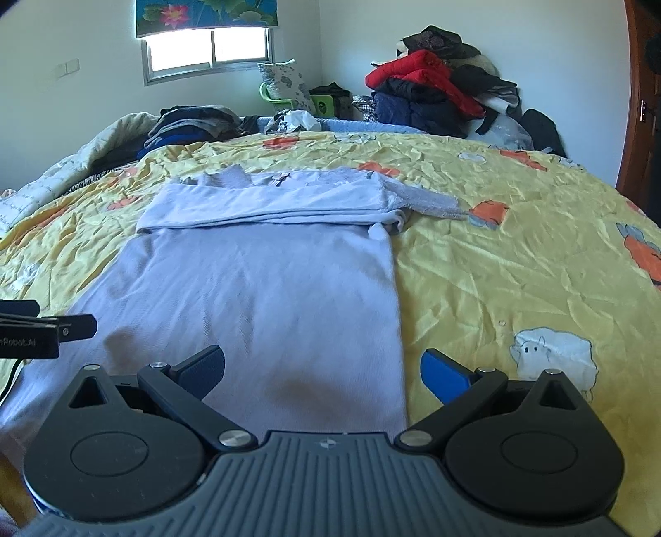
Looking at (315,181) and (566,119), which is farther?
(566,119)

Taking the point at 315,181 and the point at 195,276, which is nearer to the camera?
the point at 195,276

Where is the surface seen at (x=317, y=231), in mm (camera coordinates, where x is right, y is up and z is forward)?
(-8, 44, 309)

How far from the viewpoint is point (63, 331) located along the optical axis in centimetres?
15.1

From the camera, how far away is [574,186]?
1.478 feet

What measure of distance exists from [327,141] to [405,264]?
54.4 centimetres

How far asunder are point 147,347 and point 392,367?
16.7 cm

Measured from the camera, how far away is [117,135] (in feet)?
3.12

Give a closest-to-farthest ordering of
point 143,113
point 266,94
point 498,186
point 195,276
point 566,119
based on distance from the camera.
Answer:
point 195,276 < point 498,186 < point 143,113 < point 566,119 < point 266,94

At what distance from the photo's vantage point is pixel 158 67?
5.294ft

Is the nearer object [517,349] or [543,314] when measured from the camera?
[517,349]

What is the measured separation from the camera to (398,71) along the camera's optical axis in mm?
1428

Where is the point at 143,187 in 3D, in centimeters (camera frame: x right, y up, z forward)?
(-36.3, 17.5, 52.0)

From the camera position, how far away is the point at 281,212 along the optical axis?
331 mm

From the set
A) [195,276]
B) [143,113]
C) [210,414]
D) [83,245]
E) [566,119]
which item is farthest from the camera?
[566,119]

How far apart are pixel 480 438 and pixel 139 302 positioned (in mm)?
265

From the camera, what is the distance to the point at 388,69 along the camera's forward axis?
149.5 cm

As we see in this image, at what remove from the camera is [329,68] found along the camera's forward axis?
98.26 inches

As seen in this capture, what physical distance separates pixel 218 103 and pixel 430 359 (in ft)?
8.37

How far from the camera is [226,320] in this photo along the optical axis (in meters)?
0.21

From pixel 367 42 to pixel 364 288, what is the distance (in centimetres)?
275.1

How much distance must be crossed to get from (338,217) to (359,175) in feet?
0.54

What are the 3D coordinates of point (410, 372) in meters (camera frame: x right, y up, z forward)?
(0.050, -0.057, 0.170)
